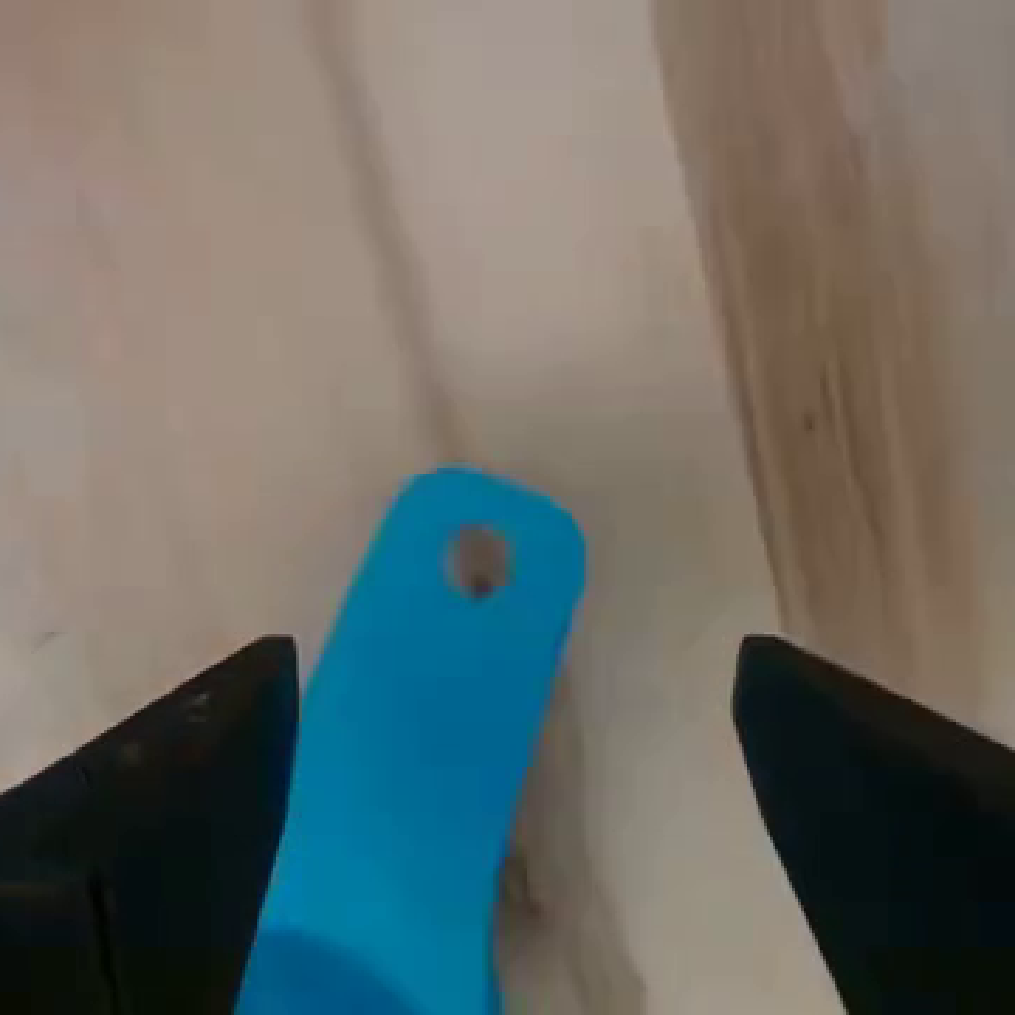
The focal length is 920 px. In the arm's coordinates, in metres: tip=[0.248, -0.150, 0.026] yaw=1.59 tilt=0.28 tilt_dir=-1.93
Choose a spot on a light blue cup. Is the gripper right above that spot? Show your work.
Light blue cup: pixel (424, 740)
Where the gripper would land: (549, 627)
Gap right in the image ≈ -0.015 m
Gap up in the image ≈ -0.016 m
Image right, in the arm's axes = (cos(yaw), sin(yaw)) = (cos(1.59), sin(1.59)) = (-0.019, 1.000)
Image up, in the arm's axes = (-sin(yaw), cos(yaw)) = (-1.000, -0.019)
Move = gap right × image right + gap up × image up = -0.015 × (-0.019, 1.000) + (-0.016) × (-1.000, -0.019) = (0.016, -0.015) m
Target = tip + move = (0.248, -0.150) + (0.016, -0.015) = (0.264, -0.165) m
Distance to move = √(0.016² + (-0.015)²) = 0.022 m
Lined up (within 0.02 m)? 0.022 ≥ 0.02, so no
